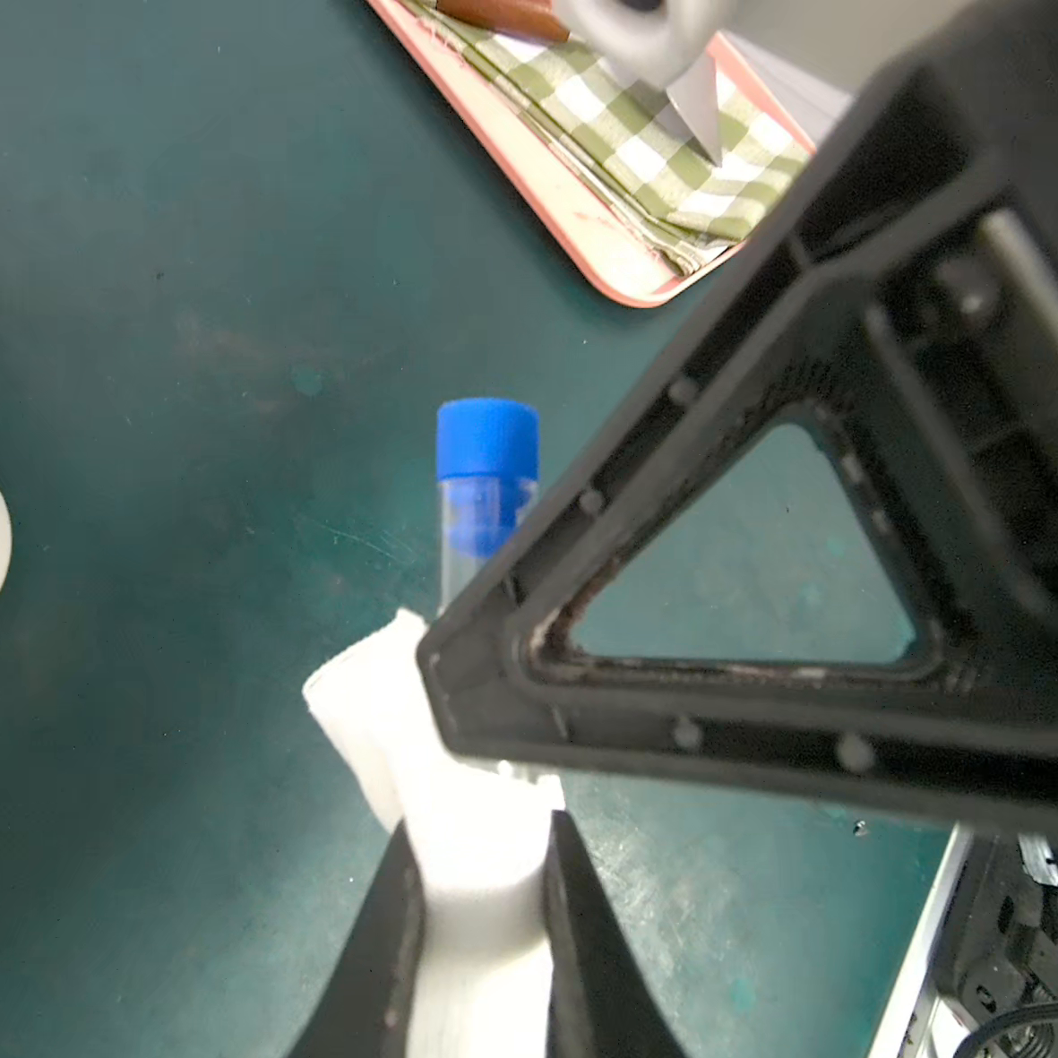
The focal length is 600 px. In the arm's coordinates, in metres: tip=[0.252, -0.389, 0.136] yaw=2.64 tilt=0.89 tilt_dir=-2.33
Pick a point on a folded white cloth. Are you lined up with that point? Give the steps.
Folded white cloth: pixel (466, 865)
Going straight down, the gripper lands at: (479, 859)
Offset right in the image ≈ -0.006 m
Offset up in the image ≈ 0.000 m
Image right, in the arm's axes = (cos(yaw), sin(yaw)) = (cos(2.64), sin(2.64)) = (-0.877, 0.481)
Image up, in the arm's axes = (-sin(yaw), cos(yaw)) = (-0.481, -0.877)
Move = offset right × image right + offset up × image up = -0.006 × (-0.877, 0.481) + 0.000 × (-0.481, -0.877) = (0.005, -0.003) m
Target = tip + move = (0.252, -0.389) + (0.005, -0.003) = (0.257, -0.392) m
Length of the move = √(0.005² + (-0.003)²) = 0.006 m
Lined up (within 0.02 m)? 0.006 < 0.02, so yes
